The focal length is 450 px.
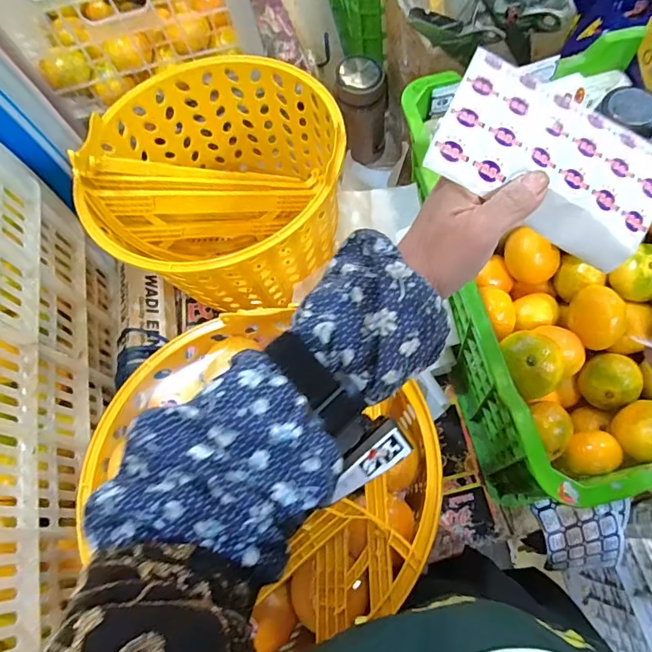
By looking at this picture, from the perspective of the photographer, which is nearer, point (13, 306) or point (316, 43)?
point (13, 306)

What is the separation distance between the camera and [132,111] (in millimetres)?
665

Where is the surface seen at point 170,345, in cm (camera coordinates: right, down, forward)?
(-16.0, 2.2, 49.4)

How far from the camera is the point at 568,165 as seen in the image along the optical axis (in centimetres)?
26.9

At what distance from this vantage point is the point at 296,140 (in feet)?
2.37

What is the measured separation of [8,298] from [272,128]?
43.4 centimetres

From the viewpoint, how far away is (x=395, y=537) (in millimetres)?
361

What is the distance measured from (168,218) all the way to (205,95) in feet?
0.66

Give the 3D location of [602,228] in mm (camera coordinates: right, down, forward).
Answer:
(175, -62, 272)

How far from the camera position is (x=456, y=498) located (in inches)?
22.25

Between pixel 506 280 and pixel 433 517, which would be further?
pixel 506 280

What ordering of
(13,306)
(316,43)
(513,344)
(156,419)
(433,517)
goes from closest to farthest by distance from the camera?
(156,419), (433,517), (513,344), (13,306), (316,43)

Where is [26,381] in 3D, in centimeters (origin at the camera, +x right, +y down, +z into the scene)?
(-31.1, 5.9, 50.9)

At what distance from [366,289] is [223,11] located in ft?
2.13

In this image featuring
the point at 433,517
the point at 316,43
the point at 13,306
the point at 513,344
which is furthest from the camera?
the point at 316,43

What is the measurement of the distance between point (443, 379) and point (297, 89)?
1.466 feet

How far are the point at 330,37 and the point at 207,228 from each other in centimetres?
54.9

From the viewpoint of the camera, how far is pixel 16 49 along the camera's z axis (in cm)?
69.1

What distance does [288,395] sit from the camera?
0.25 meters

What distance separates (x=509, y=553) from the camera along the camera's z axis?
1137mm

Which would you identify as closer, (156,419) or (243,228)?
(156,419)

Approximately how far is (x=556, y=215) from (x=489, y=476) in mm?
396

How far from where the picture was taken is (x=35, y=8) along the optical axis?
2.323 ft
